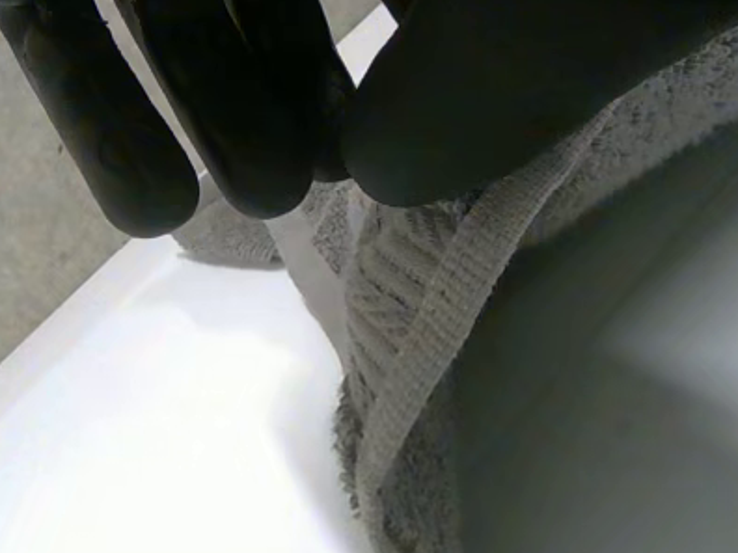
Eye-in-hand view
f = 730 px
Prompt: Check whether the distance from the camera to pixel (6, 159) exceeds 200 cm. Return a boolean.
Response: false

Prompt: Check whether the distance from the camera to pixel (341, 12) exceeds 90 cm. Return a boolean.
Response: false

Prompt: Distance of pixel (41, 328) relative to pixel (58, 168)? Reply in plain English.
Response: Roughly 14.1 cm.

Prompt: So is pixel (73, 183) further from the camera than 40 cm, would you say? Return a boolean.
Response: true

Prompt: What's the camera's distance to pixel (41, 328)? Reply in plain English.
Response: About 63.2 cm from the camera.

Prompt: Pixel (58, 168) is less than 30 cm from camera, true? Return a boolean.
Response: false

